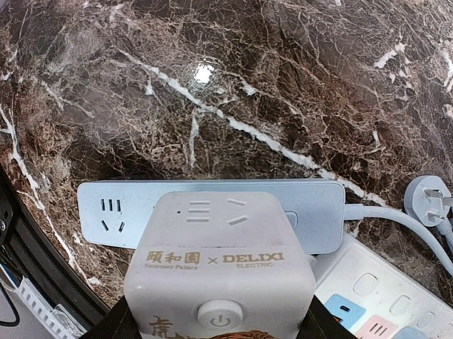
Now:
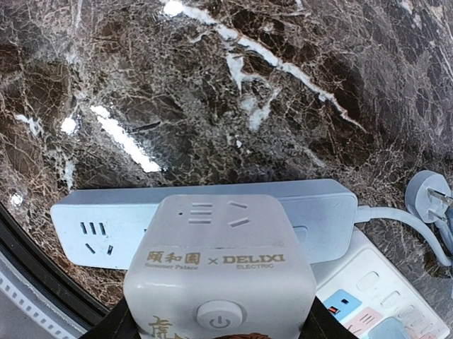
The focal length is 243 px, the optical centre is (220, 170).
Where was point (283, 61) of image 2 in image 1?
[367, 193]
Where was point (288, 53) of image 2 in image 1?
[371, 185]
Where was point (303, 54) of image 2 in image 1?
[381, 184]
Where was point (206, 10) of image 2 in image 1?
[310, 156]
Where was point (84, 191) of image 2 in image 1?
hidden
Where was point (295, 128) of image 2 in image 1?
[375, 240]
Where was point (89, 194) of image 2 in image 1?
hidden
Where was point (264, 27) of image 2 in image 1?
[353, 167]
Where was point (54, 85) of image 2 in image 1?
hidden
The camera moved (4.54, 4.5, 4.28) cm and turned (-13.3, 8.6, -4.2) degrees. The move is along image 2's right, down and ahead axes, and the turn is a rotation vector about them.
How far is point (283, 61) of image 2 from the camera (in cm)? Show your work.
Match in image 1: (367, 193)
Lens distortion: too large to triangulate
Estimated depth ≈ 11.9 cm
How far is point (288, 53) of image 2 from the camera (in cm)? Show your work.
Match in image 1: (371, 185)
Lens distortion: too large to triangulate
Estimated depth ≈ 11.7 cm
